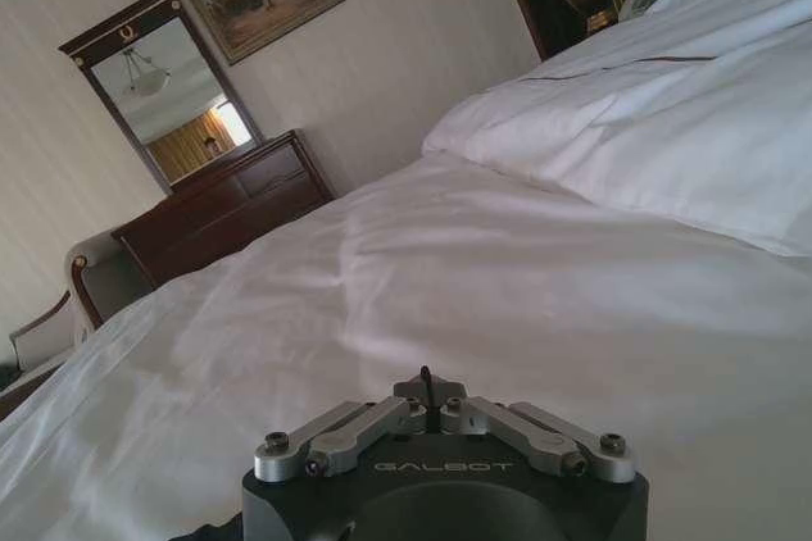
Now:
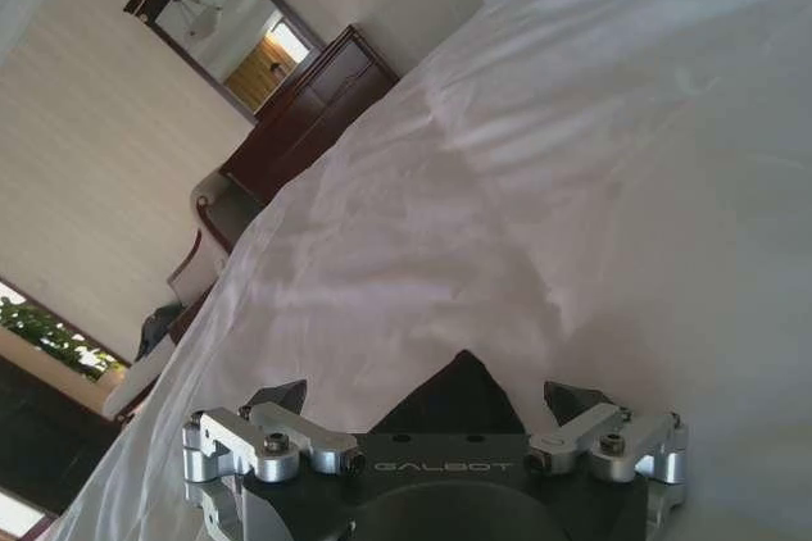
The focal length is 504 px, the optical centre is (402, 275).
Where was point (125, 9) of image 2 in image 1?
[60, 48]
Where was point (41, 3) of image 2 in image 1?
out of view
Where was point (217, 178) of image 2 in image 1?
[107, 240]
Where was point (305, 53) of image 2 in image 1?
[246, 137]
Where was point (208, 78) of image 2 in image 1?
[131, 138]
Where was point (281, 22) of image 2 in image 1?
[229, 102]
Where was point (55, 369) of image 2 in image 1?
out of view
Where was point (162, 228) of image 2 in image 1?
[25, 277]
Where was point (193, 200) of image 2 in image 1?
[69, 257]
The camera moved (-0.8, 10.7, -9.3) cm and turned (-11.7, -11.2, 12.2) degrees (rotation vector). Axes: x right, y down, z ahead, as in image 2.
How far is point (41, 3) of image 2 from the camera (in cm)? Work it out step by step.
Match in image 1: out of view, so can't triangulate
Depth by eye ≈ 306.7 cm
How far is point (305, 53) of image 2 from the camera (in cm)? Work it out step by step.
Match in image 1: (246, 137)
Lens distortion: small
Without the rotation = (246, 137) rotated by (11.7, 11.2, -12.2) degrees = (304, 56)
Shift in y = 56 − 53 = 3 px, too small to triangulate
Depth by eye ≈ 317.3 cm
